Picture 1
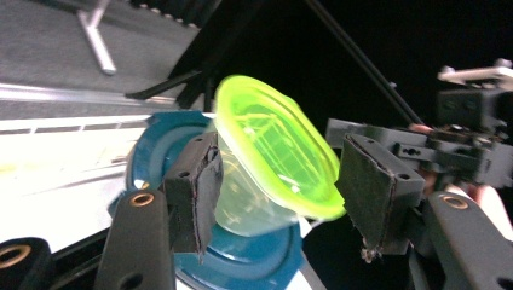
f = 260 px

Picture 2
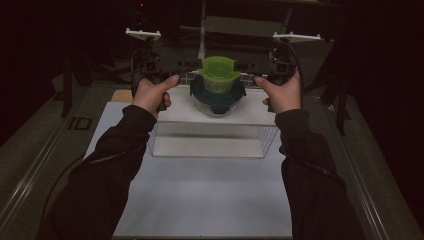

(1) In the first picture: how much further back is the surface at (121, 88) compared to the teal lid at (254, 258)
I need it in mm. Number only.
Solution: 1259
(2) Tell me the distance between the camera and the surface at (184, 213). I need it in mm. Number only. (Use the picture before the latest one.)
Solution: 75
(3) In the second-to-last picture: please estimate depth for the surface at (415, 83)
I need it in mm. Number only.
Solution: 995
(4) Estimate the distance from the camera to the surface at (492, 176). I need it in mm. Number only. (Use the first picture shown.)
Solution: 191
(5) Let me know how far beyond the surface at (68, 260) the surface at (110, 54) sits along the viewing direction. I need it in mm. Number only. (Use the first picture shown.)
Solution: 1476
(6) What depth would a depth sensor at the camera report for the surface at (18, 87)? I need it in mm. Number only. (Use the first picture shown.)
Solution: 1046
